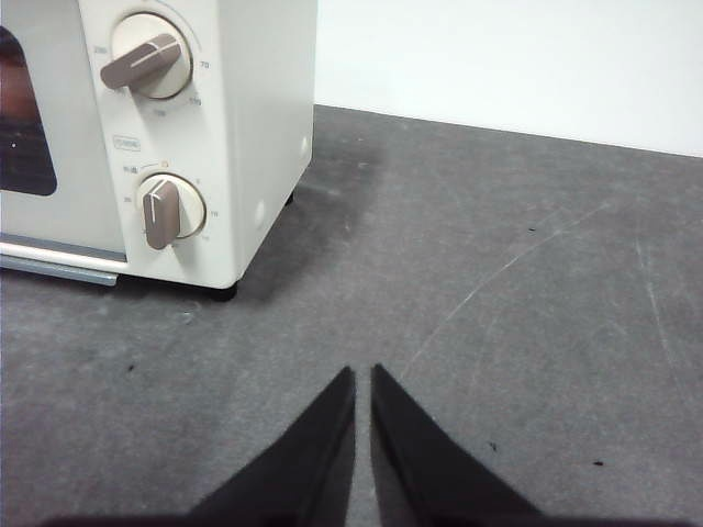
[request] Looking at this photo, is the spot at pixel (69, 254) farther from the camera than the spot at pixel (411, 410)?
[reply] yes
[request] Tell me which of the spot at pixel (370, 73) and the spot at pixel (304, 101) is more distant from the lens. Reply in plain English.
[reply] The spot at pixel (370, 73).
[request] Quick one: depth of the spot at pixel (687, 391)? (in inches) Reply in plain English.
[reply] I'd estimate 11.8 inches.
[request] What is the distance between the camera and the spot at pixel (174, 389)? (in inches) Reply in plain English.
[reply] That's 10.1 inches.
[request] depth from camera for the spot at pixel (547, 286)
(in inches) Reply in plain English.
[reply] It's roughly 14.9 inches from the lens.
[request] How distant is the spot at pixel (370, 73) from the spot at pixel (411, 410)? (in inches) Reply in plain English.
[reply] Around 24.9 inches, point to point.
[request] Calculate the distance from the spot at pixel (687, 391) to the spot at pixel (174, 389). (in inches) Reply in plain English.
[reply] Looks like 11.7 inches.
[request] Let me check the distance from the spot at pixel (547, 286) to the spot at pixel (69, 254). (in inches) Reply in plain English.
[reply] Close to 12.9 inches.
